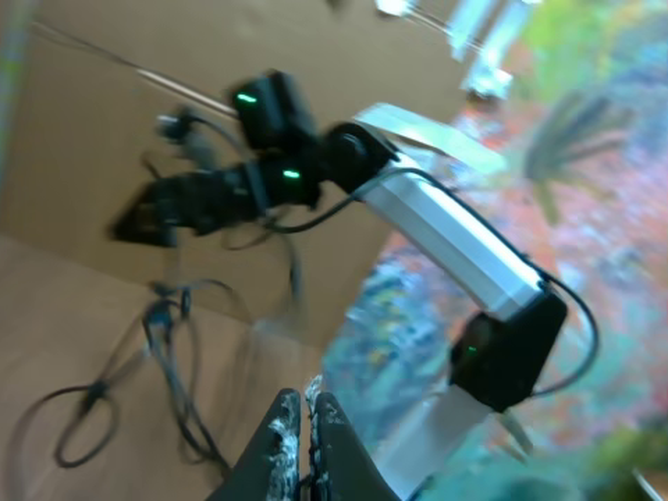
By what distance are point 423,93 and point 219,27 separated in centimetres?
41.0

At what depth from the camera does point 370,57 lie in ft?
2.841

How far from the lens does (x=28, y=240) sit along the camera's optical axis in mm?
937

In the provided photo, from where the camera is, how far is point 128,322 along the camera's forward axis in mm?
871

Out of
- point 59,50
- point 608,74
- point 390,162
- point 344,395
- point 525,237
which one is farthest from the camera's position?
point 344,395

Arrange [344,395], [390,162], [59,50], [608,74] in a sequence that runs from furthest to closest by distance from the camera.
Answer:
[344,395]
[608,74]
[59,50]
[390,162]

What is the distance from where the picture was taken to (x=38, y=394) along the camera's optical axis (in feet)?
2.100

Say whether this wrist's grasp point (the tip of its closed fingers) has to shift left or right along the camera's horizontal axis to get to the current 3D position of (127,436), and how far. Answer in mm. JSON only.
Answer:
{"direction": "left", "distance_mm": 299}

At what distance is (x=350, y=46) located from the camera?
0.855m

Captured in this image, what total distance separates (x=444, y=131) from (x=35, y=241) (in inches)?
35.37

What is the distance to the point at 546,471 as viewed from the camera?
4.497 ft

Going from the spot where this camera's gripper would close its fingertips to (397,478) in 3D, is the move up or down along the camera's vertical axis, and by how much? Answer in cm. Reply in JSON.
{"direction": "down", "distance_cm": 21.3}

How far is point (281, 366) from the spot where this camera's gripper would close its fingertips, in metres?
0.916

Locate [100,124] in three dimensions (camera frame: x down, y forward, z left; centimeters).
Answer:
(-24.8, 86.3, 45.8)

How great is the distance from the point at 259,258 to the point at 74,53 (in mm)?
532

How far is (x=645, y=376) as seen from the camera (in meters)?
1.271

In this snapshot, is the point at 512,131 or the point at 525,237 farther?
the point at 525,237

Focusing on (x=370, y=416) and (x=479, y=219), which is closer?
(x=479, y=219)

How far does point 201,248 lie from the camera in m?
0.980

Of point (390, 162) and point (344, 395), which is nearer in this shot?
point (390, 162)

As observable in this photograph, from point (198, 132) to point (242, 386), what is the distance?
1.815 feet

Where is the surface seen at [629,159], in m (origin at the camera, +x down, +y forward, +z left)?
(-0.201, 1.022, -0.651)

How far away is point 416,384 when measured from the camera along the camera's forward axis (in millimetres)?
1198

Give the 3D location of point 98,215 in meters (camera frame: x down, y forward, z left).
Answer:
(-0.075, 0.930, 0.499)

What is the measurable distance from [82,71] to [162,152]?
201 millimetres

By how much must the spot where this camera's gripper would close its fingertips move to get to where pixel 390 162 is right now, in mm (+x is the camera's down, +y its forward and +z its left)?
(-116, 329, -58)

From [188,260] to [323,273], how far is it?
0.302 meters
